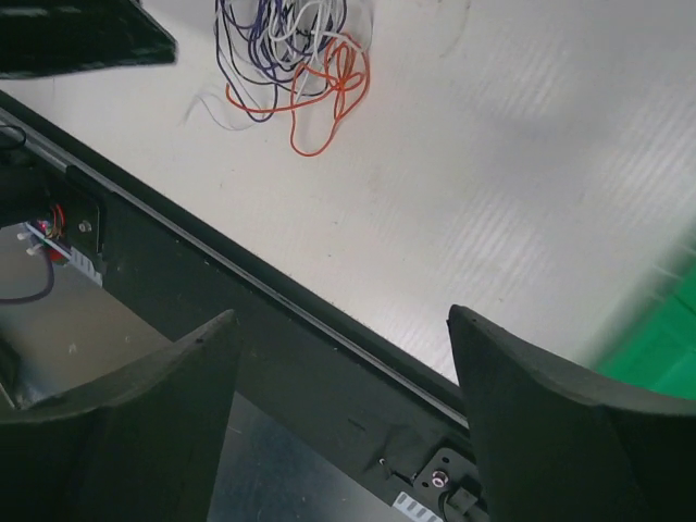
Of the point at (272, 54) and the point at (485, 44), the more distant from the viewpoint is the point at (272, 54).
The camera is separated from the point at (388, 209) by 0.31 m.
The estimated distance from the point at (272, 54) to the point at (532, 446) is 0.30 m.
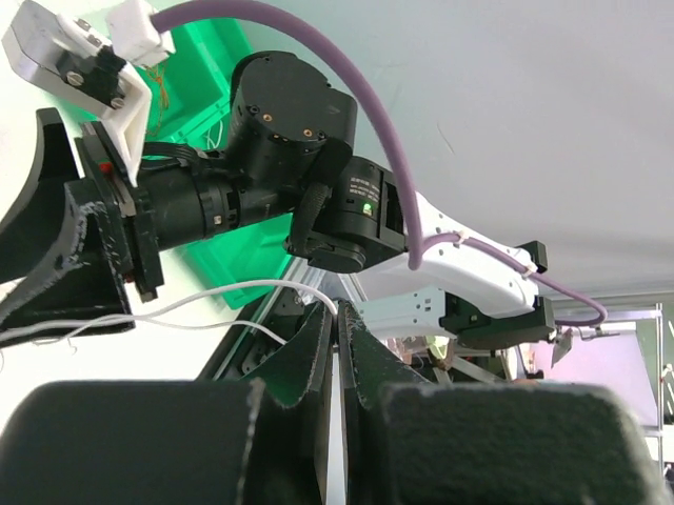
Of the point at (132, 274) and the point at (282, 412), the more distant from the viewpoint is the point at (132, 274).
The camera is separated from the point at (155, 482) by 0.03 m.
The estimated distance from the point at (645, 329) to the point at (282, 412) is 3.84 m.
